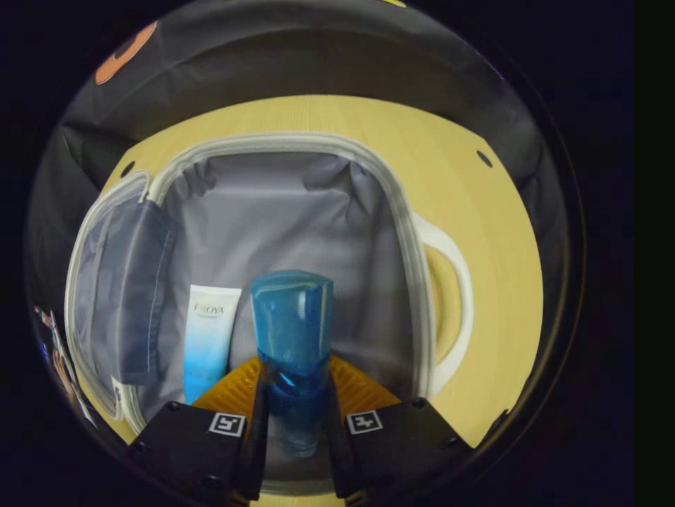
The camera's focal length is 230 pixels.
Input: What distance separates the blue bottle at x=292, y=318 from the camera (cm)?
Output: 11.2 centimetres.
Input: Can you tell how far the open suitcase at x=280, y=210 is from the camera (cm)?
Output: 22.9 centimetres.
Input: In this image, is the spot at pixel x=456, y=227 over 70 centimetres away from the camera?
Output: No.
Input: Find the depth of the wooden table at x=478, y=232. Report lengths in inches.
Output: 10.9 inches.
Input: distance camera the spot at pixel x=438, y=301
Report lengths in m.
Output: 0.220 metres.
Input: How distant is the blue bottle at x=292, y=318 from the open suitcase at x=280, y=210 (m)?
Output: 0.150 metres.
